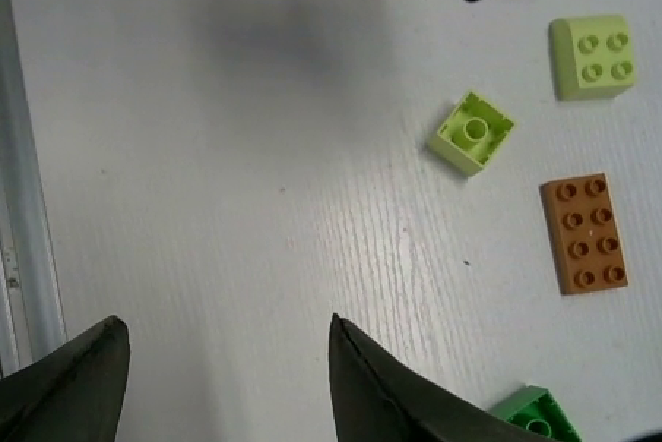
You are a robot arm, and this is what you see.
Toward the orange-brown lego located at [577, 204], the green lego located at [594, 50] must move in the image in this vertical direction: down.
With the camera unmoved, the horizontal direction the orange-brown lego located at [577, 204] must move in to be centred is left.
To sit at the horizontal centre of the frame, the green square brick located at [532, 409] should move left.
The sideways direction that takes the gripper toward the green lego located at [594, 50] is right.
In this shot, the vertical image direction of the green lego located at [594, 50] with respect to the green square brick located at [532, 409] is up.
